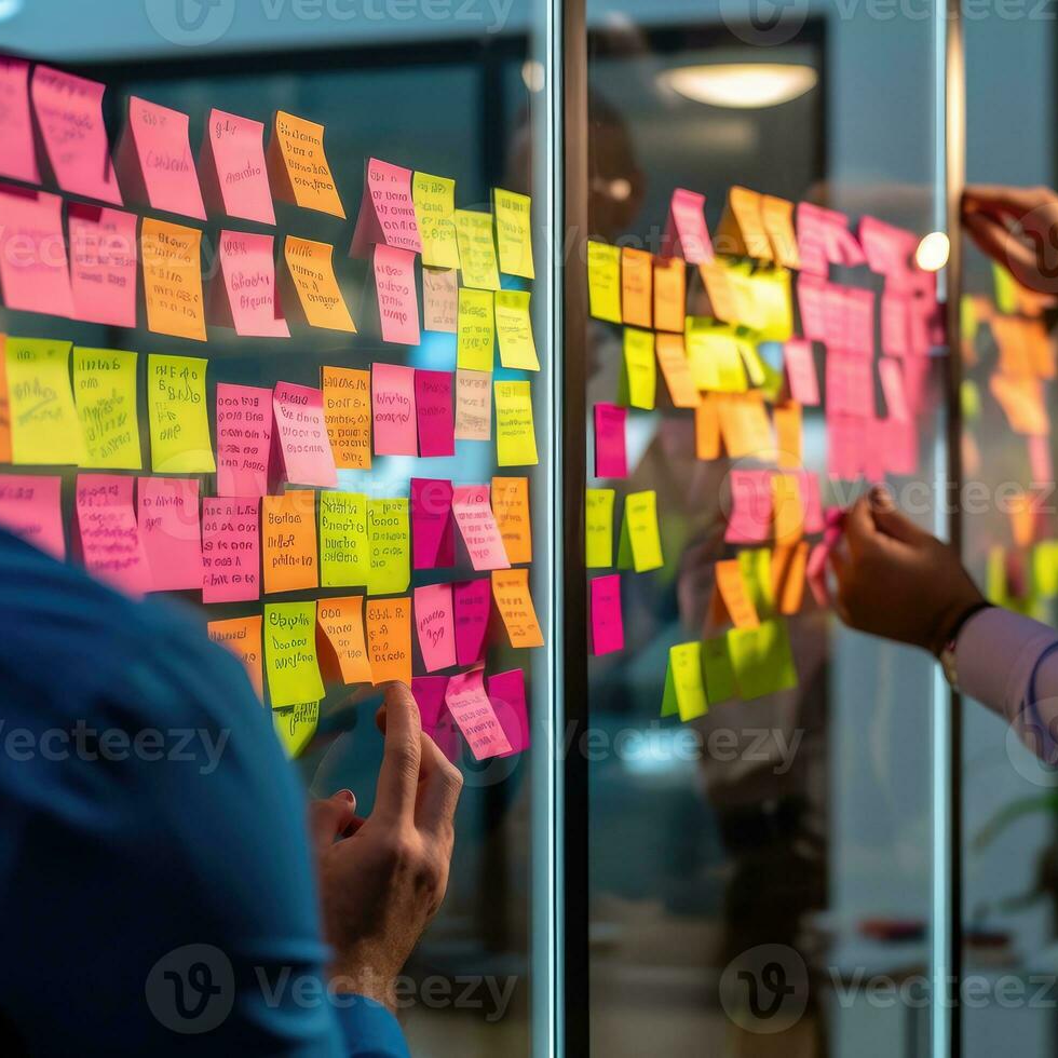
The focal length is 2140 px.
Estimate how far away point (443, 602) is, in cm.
157.3
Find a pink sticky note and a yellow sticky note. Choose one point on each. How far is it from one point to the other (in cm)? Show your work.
Pink sticky note: pixel (76, 134), depth ≈ 125.6 cm
Yellow sticky note: pixel (41, 403), depth ≈ 123.9 cm
Gap across the image ≈ 16.0 cm
Depth gap = 125.6 − 123.9 = 1.7 cm
Total distance = √(gap across the image² + depth gap²) = √(16.0² + 1.7²) = 16.1 cm
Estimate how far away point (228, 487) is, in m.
1.369
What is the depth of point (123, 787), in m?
0.856
